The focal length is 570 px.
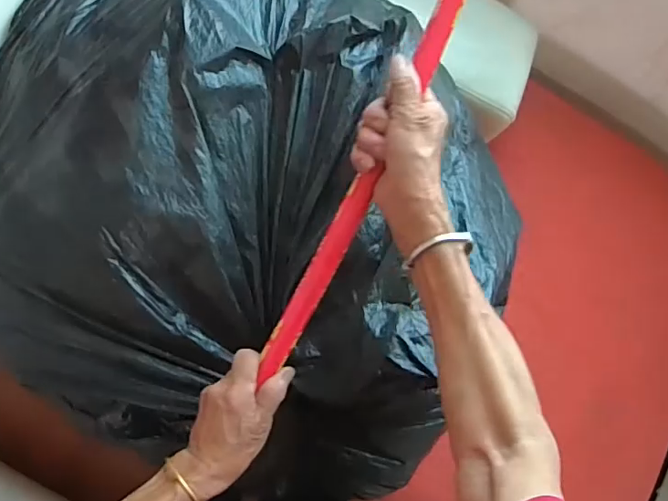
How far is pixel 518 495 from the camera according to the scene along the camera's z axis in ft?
1.06

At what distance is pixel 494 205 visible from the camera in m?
0.69

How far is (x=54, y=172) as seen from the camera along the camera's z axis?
617 millimetres

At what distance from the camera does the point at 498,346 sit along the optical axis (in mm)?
393

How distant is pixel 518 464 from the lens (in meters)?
0.35

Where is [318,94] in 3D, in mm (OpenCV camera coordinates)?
(-17, -183, 652)

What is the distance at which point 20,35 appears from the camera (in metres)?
0.66

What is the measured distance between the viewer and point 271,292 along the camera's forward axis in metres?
0.66

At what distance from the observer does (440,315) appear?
412 mm

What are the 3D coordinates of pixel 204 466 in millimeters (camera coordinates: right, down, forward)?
(-102, 186, 449)

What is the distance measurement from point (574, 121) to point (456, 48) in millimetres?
281

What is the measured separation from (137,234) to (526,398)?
443 mm

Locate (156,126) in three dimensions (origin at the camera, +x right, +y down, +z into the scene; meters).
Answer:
(-0.202, -0.141, 0.612)

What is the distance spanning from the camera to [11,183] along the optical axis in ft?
2.13

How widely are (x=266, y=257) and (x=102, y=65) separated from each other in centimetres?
30.9
